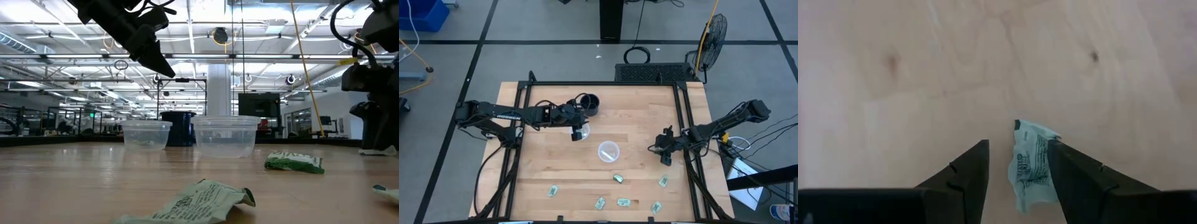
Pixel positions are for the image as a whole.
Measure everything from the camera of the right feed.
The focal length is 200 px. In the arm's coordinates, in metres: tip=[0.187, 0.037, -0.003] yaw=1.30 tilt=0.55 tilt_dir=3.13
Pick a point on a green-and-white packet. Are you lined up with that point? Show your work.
Green-and-white packet: pixel (1031, 164)
Where the gripper would land: (1018, 147)
Offset right in the picture: about 0.008 m
Offset up in the picture: about -0.010 m
Picture right, in the arm's axes = (cos(yaw), sin(yaw)) = (cos(1.30), sin(1.30)) = (0.267, 0.964)
Picture up, in the arm's axes = (-sin(yaw), cos(yaw)) = (-0.964, 0.267)
Move = offset right * picture right + offset up * picture up = 0.008 * (0.267, 0.964) + (-0.010) * (-0.964, 0.267) = (0.012, 0.005) m
Target = tip + move = (0.187, 0.037) + (0.012, 0.005) = (0.199, 0.042) m
Distance to move = sqrt(0.012^2 + 0.005^2) = 0.013 m
Lined up (within 0.02 m)? 0.013 < 0.02, so yes
